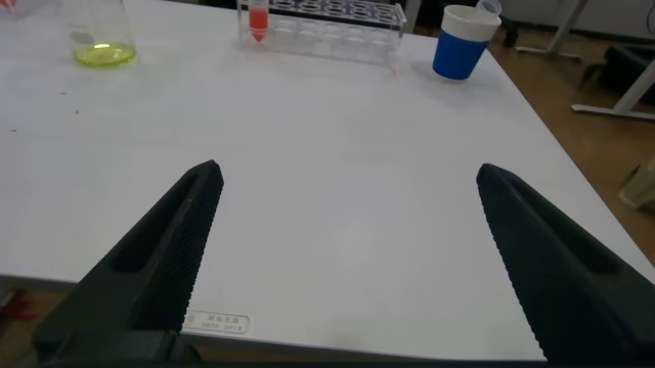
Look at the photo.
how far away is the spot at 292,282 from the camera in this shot Depth: 24.4 centimeters.
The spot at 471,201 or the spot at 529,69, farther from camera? Looks like the spot at 529,69.
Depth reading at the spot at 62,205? About 26.7 centimeters from the camera.
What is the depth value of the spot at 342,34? Close to 57.1 centimeters.
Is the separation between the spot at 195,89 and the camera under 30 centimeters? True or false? false
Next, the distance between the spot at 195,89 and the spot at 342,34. approx 28.6 centimeters
